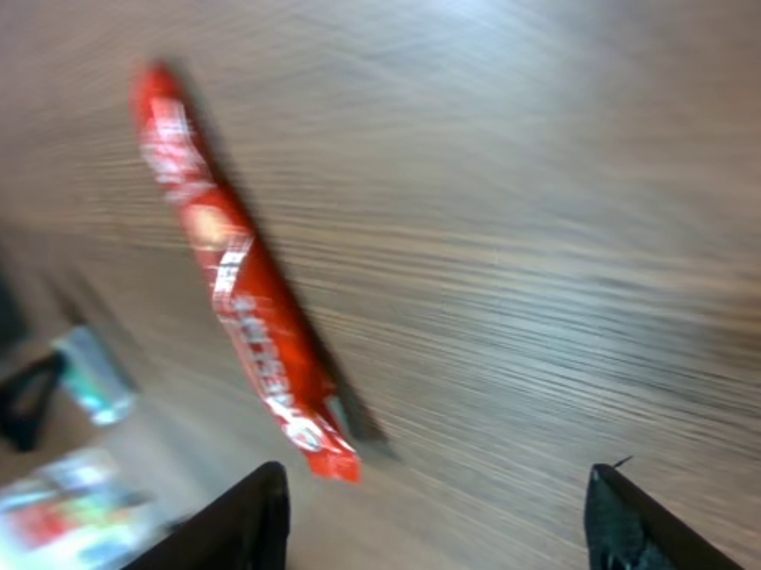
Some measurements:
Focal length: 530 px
### Horizontal alignment with the thin red foil sachet at [254, 302] requires moving which way, left or right?
Left

### how far till the fingertips are even with the thin red foil sachet at [254, 302]
Round it.
0.09 m

